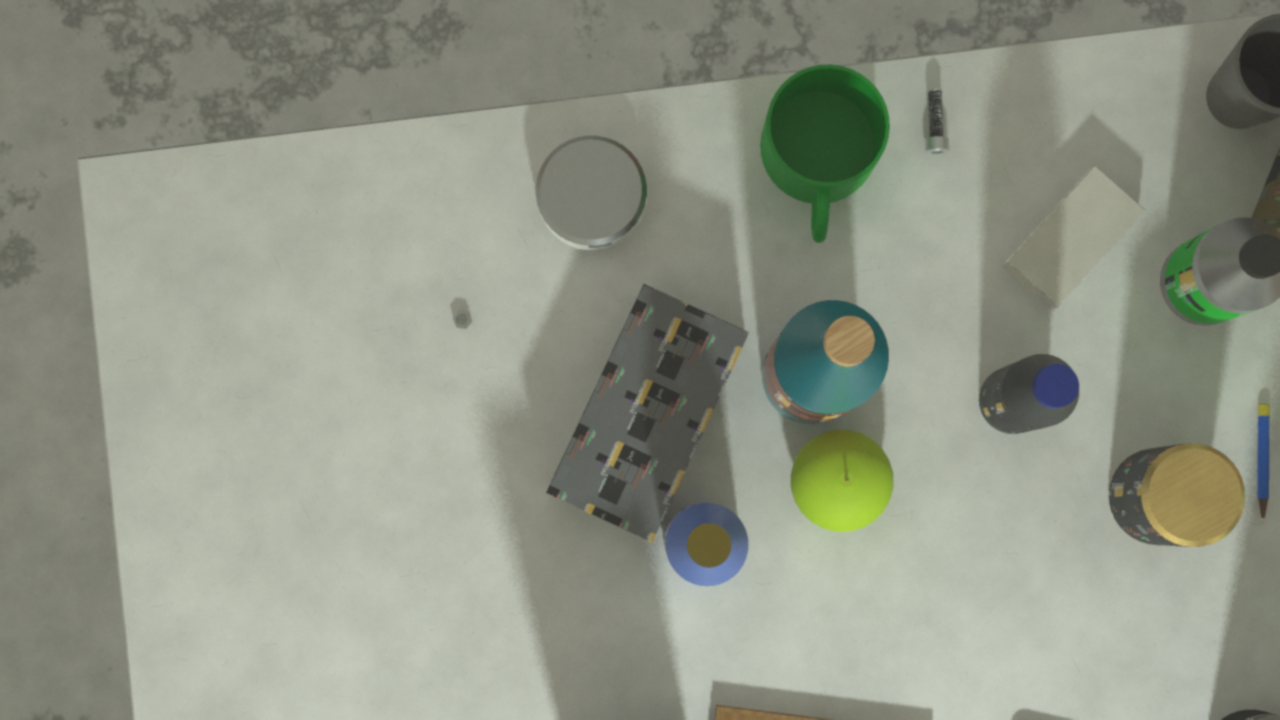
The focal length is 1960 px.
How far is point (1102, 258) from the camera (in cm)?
149.1
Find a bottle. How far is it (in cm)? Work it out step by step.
Position in the image: (825, 362)
Endpoints: (786, 324), (863, 402)
Apparent span = sqrt((863 - 786)^2 + (402 - 324)^2) = 110 px
Real span ≈ 7.3 cm
Distance = focal length * real span / apparent span = 1960 * 7.3 / 110 = 130.1 cm
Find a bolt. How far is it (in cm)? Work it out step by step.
Position in the image: (936, 124)
Endpoints: (937, 89), (937, 153)
Apparent span = 153 - 89 = 64 px
Real span ≈ 5.1 cm
Distance = focal length * real span / apparent span = 1960 * 5.1 / 64 = 156.2 cm
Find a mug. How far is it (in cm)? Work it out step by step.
Position in the image: (824, 137)
Endpoints: (782, 190), (863, 76)
Apparent span = sqrt((863 - 782)^2 + (190 - 76)^2) = 140 px
Real span ≈ 10.5 cm
Distance = focal length * real span / apparent span = 1960 * 10.5 / 140 = 147.0 cm
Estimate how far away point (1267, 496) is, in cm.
149.2
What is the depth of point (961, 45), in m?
2.311
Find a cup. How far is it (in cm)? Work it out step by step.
Position in the image: (1256, 75)
Endpoints: (1243, 36), (1243, 128)
Apparent span = 128 - 36 = 92 px
Real span ≈ 6.9 cm
Distance = focal length * real span / apparent span = 1960 * 6.9 / 92 = 147.0 cm
